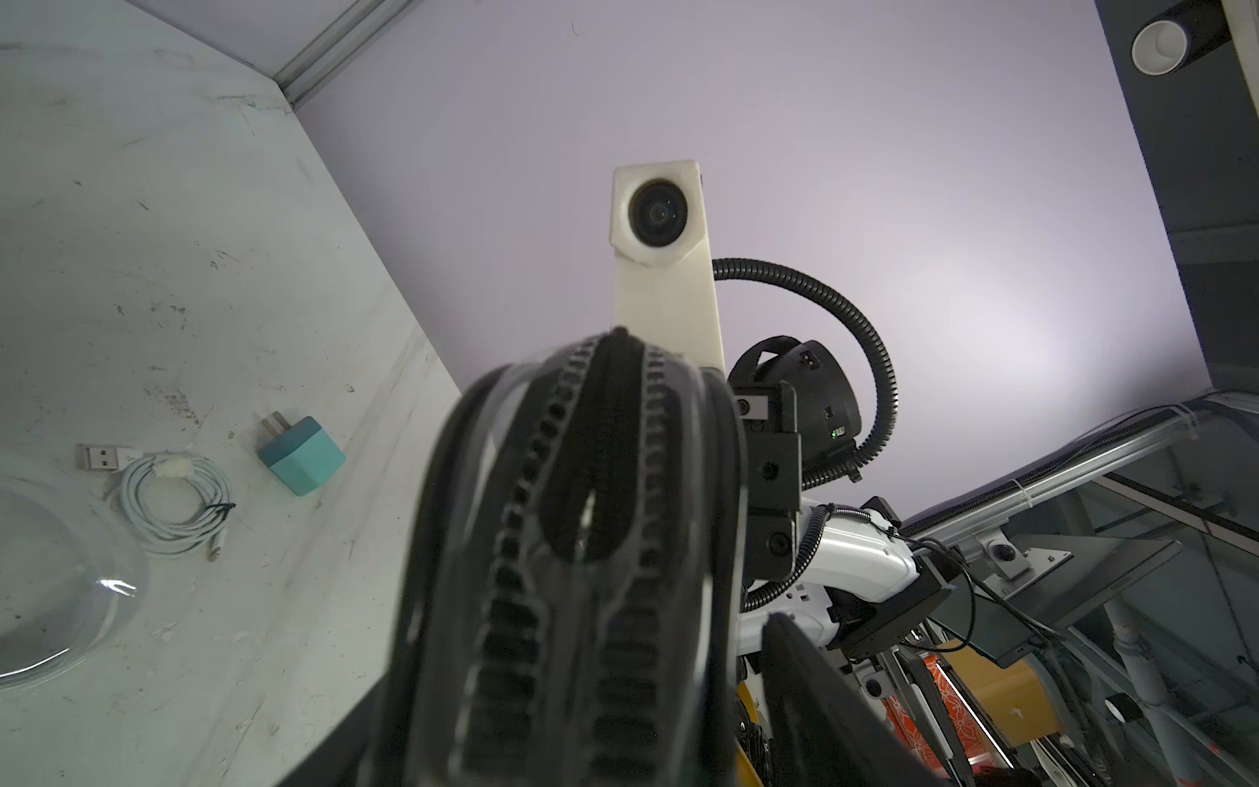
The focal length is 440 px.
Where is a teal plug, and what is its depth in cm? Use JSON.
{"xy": [302, 455], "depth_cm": 34.2}
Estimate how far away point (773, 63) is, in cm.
59.3
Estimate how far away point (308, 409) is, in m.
0.401
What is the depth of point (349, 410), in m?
0.444
